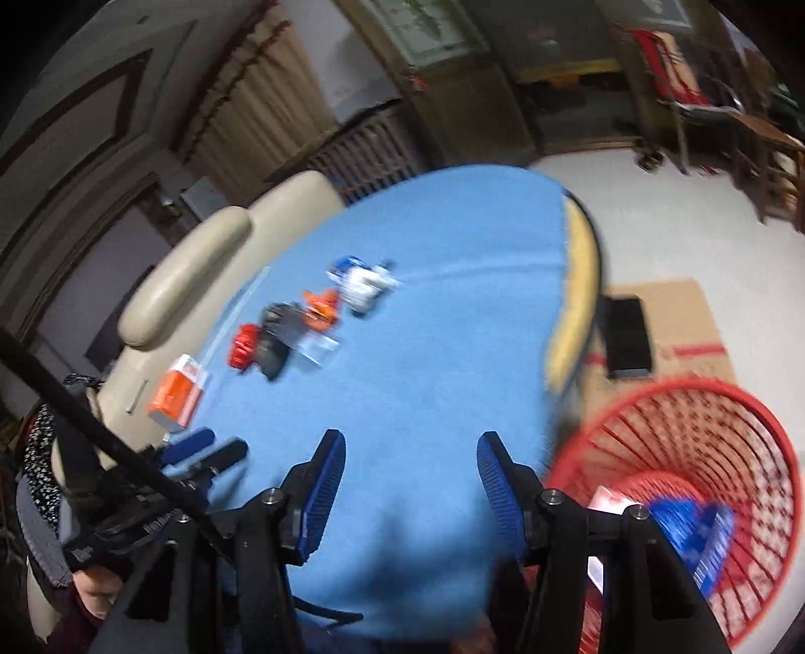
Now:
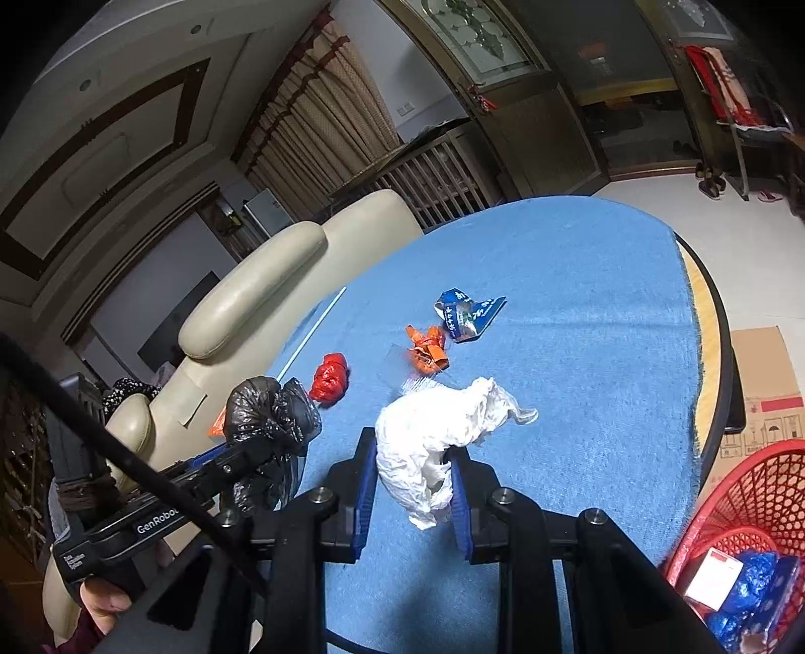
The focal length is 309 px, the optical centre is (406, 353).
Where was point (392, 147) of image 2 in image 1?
[326, 128]
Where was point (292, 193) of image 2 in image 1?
[228, 179]
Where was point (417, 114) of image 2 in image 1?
[352, 96]
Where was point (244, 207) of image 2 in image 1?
[181, 196]
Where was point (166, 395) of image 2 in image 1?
[111, 384]
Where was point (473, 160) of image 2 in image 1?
[404, 139]
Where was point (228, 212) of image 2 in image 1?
[166, 202]
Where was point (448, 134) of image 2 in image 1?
[381, 114]
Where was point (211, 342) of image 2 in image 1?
[147, 328]
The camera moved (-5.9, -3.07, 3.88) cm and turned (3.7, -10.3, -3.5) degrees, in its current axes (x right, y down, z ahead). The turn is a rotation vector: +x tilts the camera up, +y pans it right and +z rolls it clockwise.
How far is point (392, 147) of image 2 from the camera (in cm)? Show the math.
Match in image 1: (326, 128)
Lens distortion: too large to triangulate
Depth by eye: about 255.1 cm
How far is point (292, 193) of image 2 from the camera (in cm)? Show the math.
Match in image 1: (228, 179)
Lens distortion: too large to triangulate
Depth by eye: about 362.0 cm
